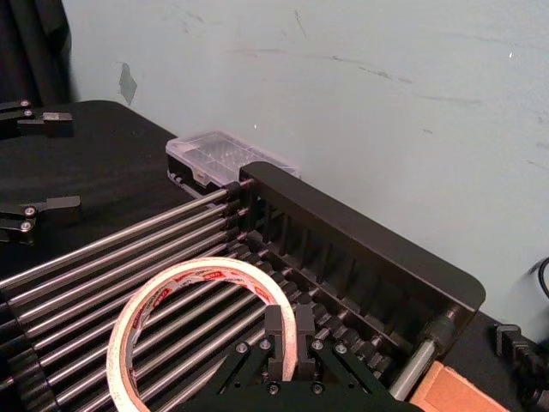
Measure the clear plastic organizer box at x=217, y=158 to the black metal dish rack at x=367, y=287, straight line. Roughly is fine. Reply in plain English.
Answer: It comes to 9 in.
